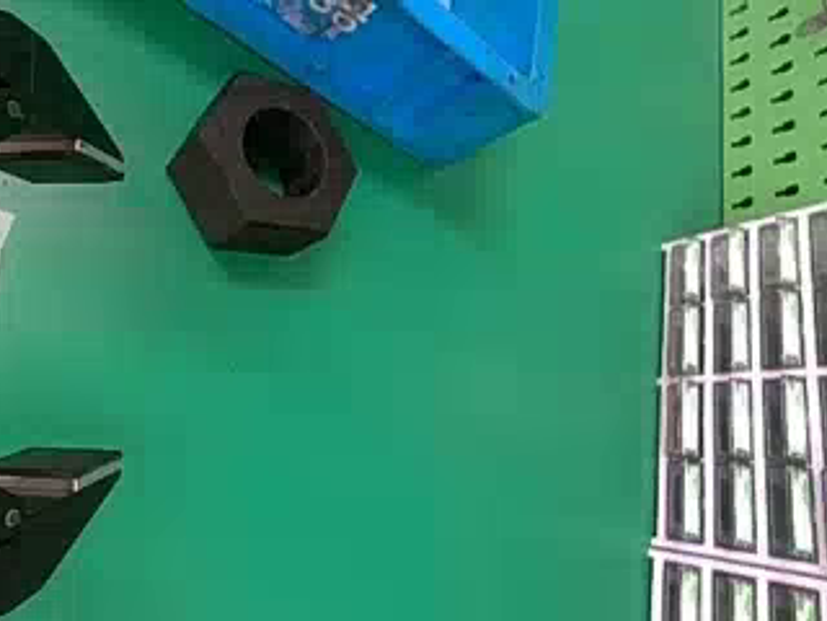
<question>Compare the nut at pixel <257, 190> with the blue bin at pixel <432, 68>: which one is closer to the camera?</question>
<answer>The nut is nearer the lens.</answer>
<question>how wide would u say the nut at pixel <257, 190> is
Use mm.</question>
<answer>Best guess: 83 mm.</answer>
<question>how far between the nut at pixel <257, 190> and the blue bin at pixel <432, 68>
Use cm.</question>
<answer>That's roughly 14.4 cm.</answer>
